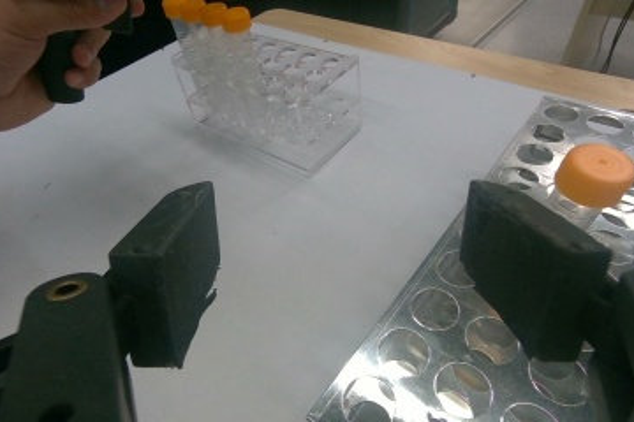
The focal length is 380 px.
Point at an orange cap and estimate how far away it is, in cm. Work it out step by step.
Location: (597, 171)
Opposite edges: (581, 204), (610, 146)
Apparent size = sqrt((610 - 581)^2 + (204 - 146)^2) = 65 px
True size ≈ 2.2 cm
Distance = focal length * true size / apparent size = 380 * 2.2 / 65 = 12.9 cm
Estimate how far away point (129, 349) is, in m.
0.072
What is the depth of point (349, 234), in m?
0.282
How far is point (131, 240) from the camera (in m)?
0.075
